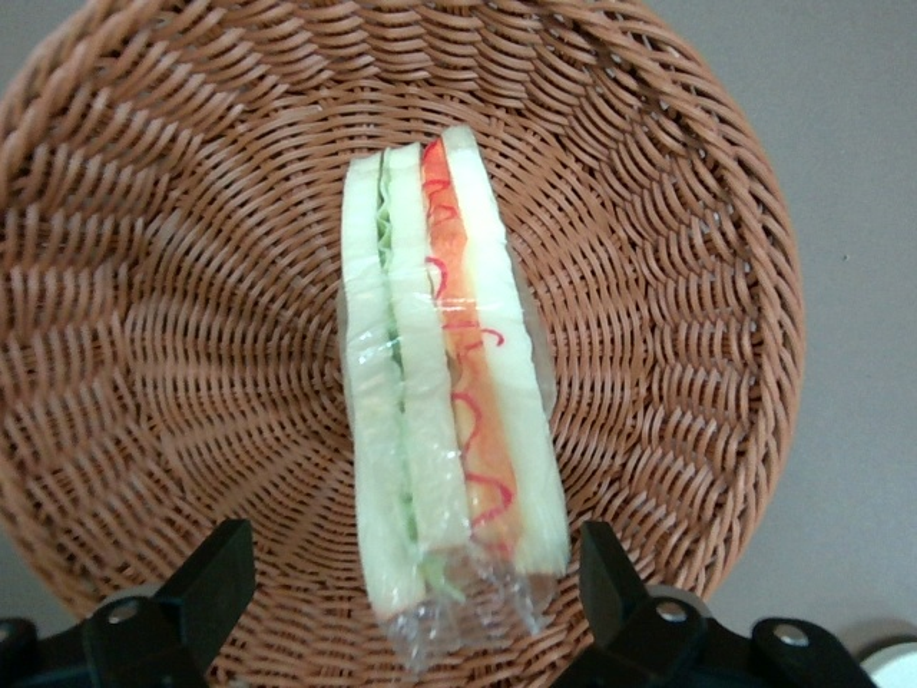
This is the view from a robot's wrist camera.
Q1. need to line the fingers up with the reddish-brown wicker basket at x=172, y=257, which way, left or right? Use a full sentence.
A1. With respect to the fingers, the reddish-brown wicker basket at x=172, y=257 is located on the left.

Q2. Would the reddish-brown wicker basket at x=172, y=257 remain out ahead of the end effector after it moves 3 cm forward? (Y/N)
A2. Y

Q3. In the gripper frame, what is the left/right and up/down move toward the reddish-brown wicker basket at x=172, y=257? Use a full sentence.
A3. To line the gripper up with the reddish-brown wicker basket at x=172, y=257 in its own frame, it should move 10.3 cm left and 7.9 cm up.

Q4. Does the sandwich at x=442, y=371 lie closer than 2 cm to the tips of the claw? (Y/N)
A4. N

